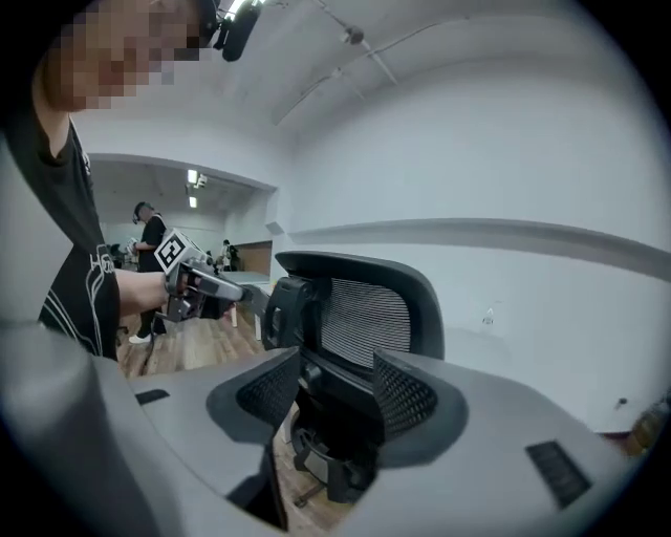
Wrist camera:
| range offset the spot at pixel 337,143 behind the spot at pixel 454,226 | 0.58 m |
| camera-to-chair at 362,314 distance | 0.19 m |
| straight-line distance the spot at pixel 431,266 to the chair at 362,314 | 1.10 m |
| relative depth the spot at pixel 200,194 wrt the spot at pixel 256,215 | 0.71 m |
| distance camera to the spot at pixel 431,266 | 1.06 m |
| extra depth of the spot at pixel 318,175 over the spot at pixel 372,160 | 0.47 m |
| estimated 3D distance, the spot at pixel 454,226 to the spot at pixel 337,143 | 1.50 m |
